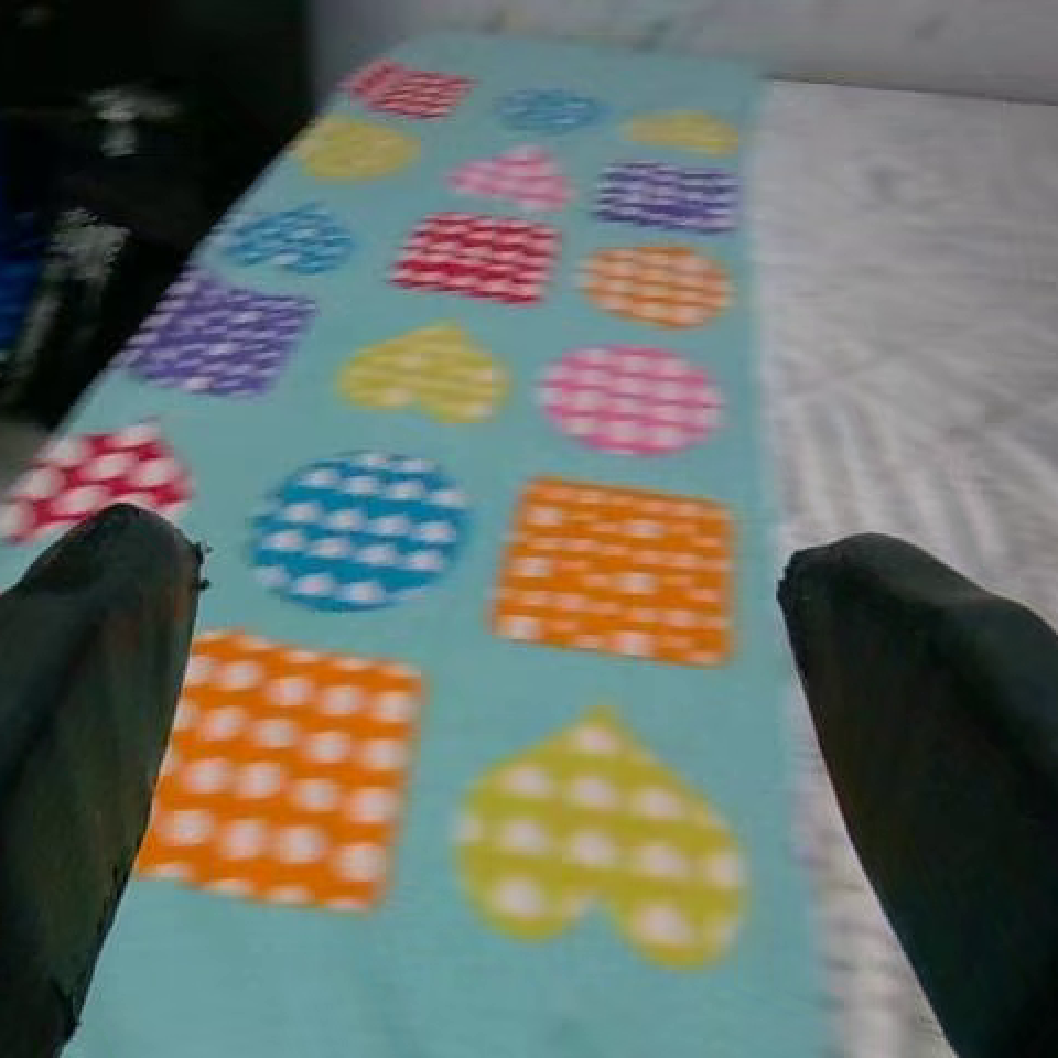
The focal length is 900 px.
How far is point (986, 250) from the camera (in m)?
0.83
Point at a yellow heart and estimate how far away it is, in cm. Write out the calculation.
Position in the image: (580, 821)
Opposite edges: (501, 765), (700, 965)
Apparent span = √((700 - 501)² + (965 - 765)²) = 282 px
True span ≈ 12.1 cm
Depth = focal length · true span / apparent span = 900 · 12.1 / 282 = 38.6 cm
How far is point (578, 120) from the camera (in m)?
1.00
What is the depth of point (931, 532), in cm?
56.4
